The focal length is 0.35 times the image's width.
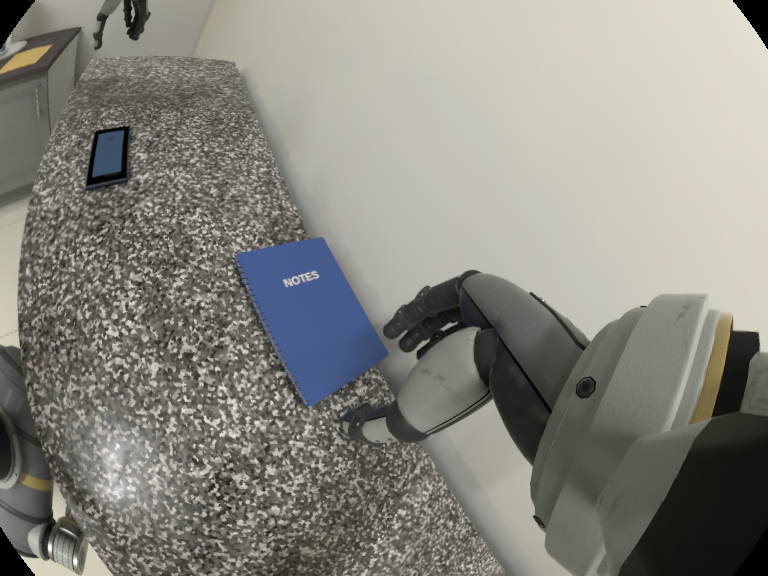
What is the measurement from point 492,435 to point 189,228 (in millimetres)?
535

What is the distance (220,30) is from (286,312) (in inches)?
52.59

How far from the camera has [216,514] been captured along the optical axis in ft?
0.55

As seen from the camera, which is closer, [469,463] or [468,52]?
[468,52]

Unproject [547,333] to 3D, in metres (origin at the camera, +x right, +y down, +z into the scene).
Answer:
(0.041, 0.011, 0.059)

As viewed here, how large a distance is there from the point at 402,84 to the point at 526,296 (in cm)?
36.7

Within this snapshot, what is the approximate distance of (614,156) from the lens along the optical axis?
0.600 feet

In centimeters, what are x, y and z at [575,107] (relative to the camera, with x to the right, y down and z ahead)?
(20.1, -19.0, 19.1)

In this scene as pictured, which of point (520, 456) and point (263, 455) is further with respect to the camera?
point (520, 456)

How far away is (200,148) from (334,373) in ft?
1.40

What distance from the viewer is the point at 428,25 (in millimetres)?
249

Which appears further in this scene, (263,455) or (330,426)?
(330,426)

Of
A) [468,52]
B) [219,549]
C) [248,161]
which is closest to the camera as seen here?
[219,549]

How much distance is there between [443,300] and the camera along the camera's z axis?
0.13m

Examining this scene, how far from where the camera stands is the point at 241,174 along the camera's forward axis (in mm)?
384

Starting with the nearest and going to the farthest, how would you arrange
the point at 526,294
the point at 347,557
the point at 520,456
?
the point at 526,294, the point at 347,557, the point at 520,456

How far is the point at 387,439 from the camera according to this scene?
0.311ft

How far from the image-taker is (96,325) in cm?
17.0

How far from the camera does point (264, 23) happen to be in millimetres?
456

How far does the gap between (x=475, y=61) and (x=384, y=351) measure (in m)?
0.41

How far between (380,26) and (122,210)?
0.46m

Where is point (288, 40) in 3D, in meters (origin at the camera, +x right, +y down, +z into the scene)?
(-0.221, -0.572, 0.417)

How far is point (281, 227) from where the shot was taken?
0.39 metres
